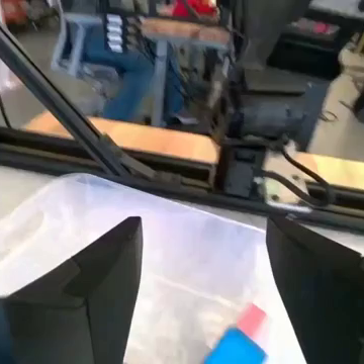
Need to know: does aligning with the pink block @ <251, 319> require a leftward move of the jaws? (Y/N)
N.
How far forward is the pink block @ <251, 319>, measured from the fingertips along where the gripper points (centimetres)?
Roughly 10.1 cm.
